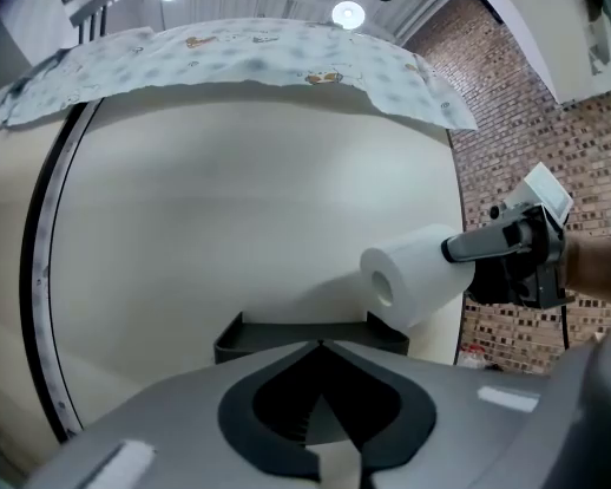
1. what depth is the point at column 431, row 280 at
Looking through the camera, the point at column 431, row 280 is about 139 mm away.
2. How far away does the roll located at column 416, row 274 sit from the point where this was shot?
The z-distance from the camera to the roll located at column 416, row 274 is 141 mm.
3. Checking: how far is the holder located at column 290, row 334 from my camera right now?
In camera coordinates, the holder located at column 290, row 334 has a depth of 183 mm.
4. What's the distance from my viewpoint to the point at column 460, row 138?
From the lens, the point at column 460, row 138 is about 1518 mm away.
5. Report the point-to-point distance between the roll located at column 416, row 274 and the holder located at column 290, row 334.
The roll located at column 416, row 274 and the holder located at column 290, row 334 sit about 145 mm from each other.
